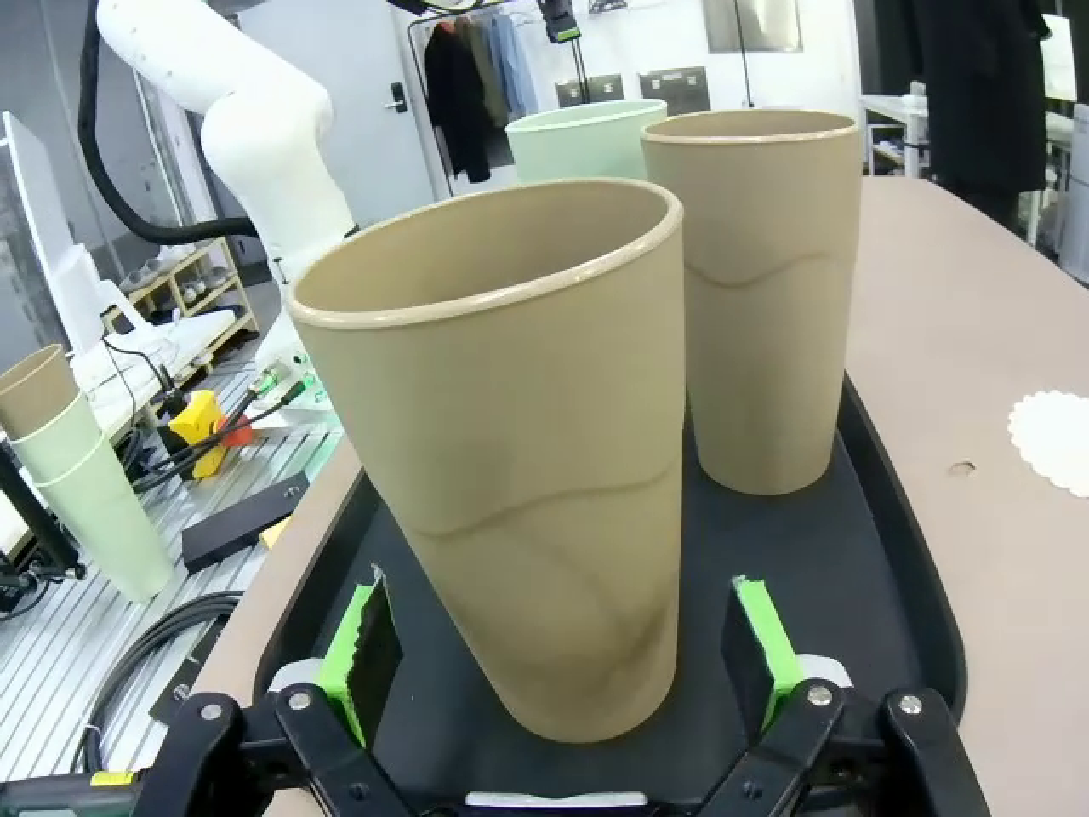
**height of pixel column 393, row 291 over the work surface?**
14.2 centimetres

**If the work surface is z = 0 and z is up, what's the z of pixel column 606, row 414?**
13.1 centimetres

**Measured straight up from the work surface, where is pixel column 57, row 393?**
6.9 centimetres

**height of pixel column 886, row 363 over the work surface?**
0.0 centimetres

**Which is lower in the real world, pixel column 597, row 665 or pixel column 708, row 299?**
Pixel column 597, row 665

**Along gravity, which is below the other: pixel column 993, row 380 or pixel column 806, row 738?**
Pixel column 993, row 380

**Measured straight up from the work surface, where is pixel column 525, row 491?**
12.0 centimetres

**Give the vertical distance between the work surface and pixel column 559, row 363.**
14.5 centimetres

